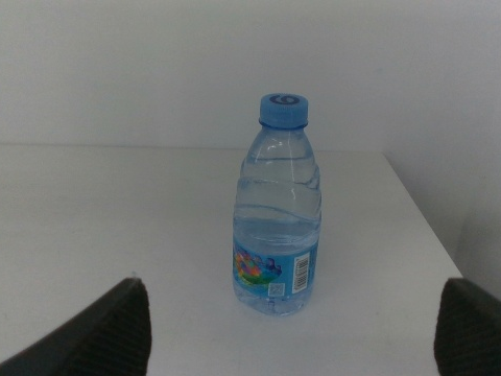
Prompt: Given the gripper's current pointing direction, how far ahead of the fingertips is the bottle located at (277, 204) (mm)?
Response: 201 millimetres

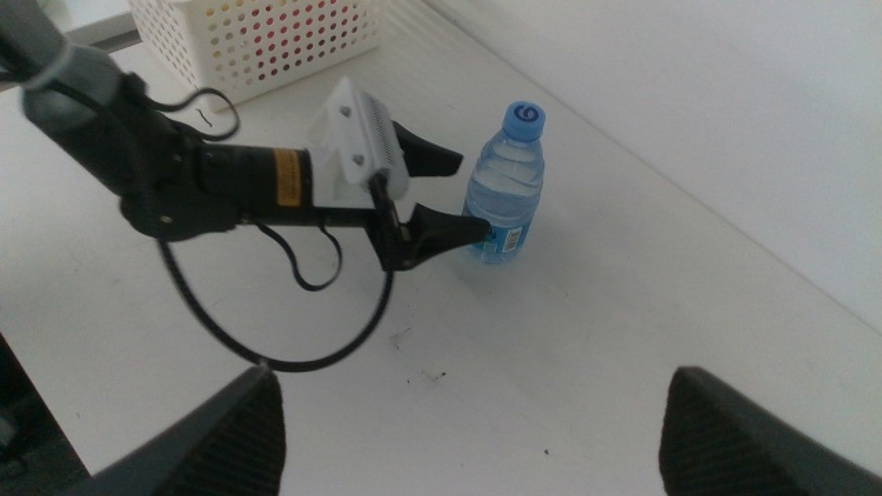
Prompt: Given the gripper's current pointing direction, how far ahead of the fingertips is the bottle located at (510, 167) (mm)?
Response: 390 millimetres

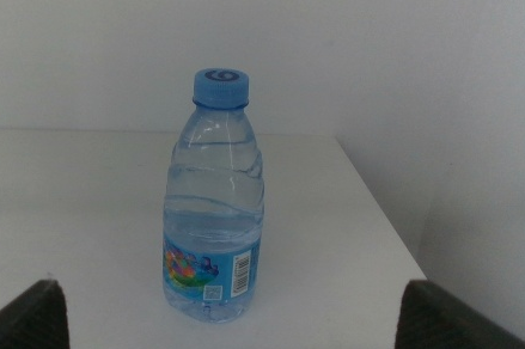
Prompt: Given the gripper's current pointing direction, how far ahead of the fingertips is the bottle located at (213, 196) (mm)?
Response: 201 millimetres

